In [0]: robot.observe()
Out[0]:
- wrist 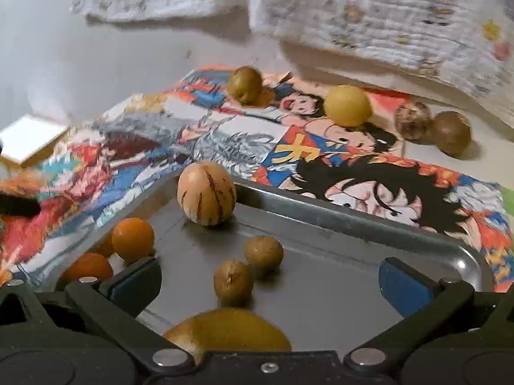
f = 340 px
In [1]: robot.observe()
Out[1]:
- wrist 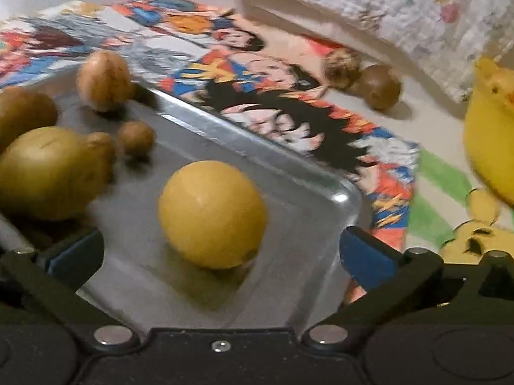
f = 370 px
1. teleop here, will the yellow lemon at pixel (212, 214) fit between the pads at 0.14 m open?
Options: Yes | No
Yes
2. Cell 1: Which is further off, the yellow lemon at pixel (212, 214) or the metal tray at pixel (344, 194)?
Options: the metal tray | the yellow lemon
the metal tray
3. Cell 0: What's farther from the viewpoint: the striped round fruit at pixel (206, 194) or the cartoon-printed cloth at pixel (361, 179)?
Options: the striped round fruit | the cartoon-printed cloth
the cartoon-printed cloth
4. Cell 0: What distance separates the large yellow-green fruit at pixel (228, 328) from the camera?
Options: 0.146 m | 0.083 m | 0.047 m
0.146 m
